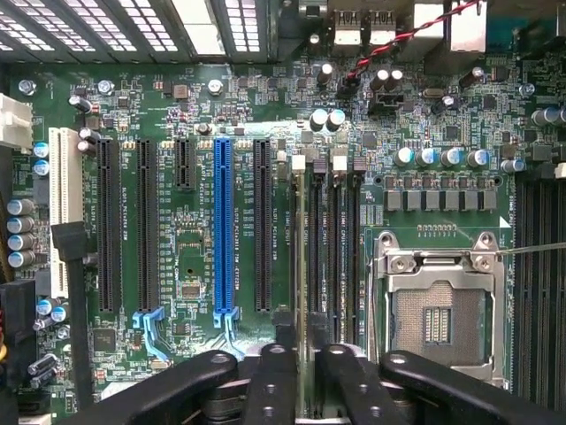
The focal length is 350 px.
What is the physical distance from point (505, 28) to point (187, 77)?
0.558 feet

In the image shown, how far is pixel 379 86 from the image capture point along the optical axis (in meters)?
0.185

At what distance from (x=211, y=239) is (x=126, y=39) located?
0.347 feet

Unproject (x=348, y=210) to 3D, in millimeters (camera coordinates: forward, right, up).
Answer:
(188, 36, 3)

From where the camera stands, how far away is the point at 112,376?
19.1cm

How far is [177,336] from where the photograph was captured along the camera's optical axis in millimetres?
191

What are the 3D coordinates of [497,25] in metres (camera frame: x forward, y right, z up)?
(0.177, 0.111, 0.098)

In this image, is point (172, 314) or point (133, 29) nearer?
point (133, 29)

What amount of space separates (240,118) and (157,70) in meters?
0.052

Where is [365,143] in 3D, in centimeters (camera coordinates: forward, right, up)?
(18.9, 4.5, 4.0)

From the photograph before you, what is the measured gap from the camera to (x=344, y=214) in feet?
0.622

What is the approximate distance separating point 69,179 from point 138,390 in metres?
0.133

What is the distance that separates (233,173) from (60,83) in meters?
0.106

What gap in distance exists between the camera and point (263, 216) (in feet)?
0.611

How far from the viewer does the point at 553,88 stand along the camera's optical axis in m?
0.193

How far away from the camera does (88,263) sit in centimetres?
17.8

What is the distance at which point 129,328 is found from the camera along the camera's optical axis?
0.190m

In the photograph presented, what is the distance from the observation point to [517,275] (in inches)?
7.59

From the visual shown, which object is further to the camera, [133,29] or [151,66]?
[151,66]

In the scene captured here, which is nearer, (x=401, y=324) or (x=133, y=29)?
(x=133, y=29)

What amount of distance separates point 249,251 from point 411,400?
0.376 feet
